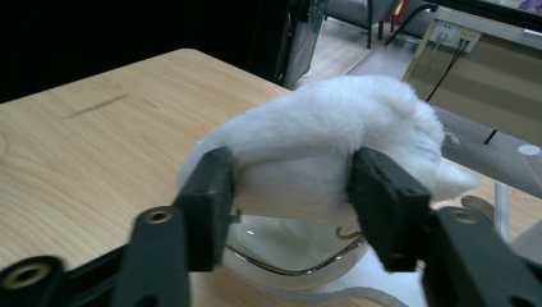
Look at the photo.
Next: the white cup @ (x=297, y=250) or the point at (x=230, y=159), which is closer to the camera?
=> the point at (x=230, y=159)
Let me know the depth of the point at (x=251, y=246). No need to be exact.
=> 17 centimetres
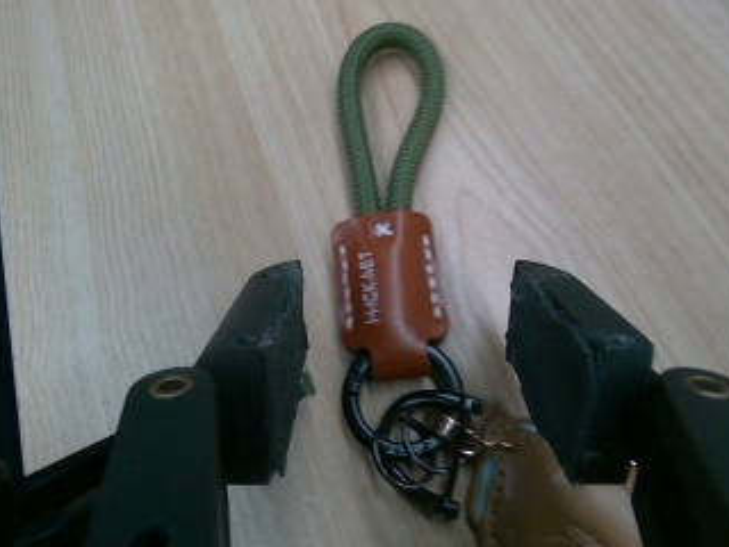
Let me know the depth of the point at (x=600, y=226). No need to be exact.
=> 13 centimetres
